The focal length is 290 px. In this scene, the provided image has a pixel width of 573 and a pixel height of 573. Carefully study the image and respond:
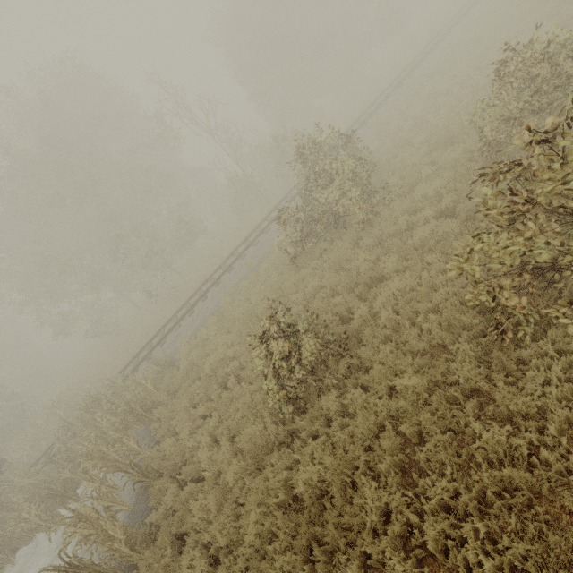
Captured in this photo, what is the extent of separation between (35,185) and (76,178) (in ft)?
9.04

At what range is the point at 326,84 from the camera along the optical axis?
27.9 m

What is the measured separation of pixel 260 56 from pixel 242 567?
1272 inches

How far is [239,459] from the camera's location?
6742 millimetres

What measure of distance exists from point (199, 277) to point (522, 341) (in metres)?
18.6

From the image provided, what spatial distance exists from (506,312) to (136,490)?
11.4m

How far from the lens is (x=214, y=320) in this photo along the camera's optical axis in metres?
13.1

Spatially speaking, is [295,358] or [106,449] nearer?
[295,358]

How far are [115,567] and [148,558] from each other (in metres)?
1.00

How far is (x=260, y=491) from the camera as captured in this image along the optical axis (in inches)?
225

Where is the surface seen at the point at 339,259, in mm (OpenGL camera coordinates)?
(1723, 883, -9266)

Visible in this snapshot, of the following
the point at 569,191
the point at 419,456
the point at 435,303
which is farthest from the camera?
the point at 435,303

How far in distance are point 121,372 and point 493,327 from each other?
17.6m

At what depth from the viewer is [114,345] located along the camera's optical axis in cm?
2372

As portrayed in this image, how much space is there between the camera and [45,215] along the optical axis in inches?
754

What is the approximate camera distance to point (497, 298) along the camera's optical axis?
5301 mm

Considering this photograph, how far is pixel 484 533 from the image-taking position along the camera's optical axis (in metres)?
3.55

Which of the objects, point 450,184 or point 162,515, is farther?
point 450,184

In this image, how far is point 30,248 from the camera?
21984mm

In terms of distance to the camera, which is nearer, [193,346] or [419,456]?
[419,456]

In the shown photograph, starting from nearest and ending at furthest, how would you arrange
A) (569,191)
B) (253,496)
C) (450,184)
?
(569,191)
(253,496)
(450,184)
